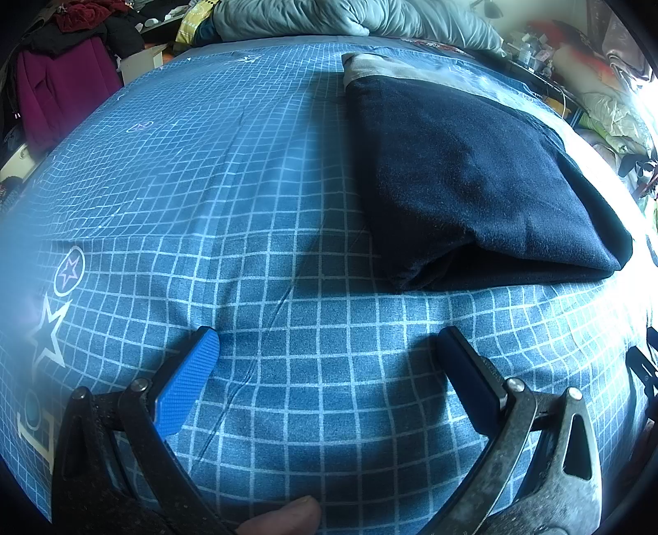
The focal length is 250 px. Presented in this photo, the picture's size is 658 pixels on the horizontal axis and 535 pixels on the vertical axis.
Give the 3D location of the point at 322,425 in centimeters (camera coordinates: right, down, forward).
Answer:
(-0.1, 6.3, 8.2)

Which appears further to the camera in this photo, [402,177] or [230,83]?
[230,83]

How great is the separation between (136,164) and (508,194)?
0.963 ft

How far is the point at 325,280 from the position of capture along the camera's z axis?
0.115 m

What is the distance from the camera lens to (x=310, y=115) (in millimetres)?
209

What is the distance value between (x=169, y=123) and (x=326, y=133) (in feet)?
0.641

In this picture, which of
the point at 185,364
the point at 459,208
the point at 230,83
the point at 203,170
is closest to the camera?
the point at 185,364

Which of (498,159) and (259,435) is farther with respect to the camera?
(498,159)

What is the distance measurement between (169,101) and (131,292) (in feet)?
1.125

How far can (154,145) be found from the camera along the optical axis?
0.628ft

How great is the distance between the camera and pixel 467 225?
94 millimetres

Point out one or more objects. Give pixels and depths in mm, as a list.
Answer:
- blue grid-and-star printed bedsheet (255, 231): 129 mm
- folded dark navy garment (465, 181): 111 mm

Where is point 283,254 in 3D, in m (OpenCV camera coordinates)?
(-0.020, -0.003, 0.121)

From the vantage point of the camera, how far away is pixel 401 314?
0.107 m

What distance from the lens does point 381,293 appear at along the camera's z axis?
112mm

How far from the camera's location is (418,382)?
91 millimetres

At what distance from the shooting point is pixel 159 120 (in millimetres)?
227

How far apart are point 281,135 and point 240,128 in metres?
0.046
